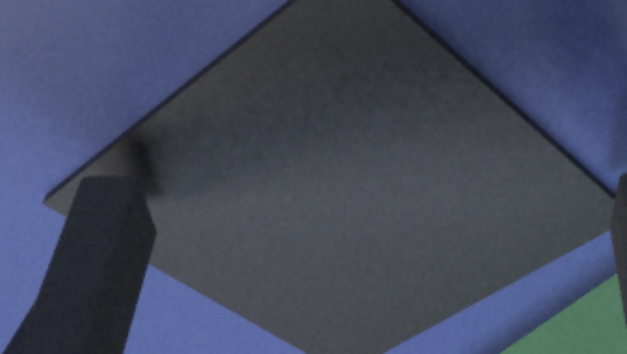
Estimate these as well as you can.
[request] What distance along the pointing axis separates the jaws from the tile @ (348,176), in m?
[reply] 0.007 metres.
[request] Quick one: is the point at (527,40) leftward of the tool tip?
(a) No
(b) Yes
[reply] (a)
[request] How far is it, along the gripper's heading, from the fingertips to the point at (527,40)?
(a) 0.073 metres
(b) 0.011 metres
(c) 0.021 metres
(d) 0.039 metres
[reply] (b)
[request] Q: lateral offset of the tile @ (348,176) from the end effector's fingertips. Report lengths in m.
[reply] Left by 0.005 metres.
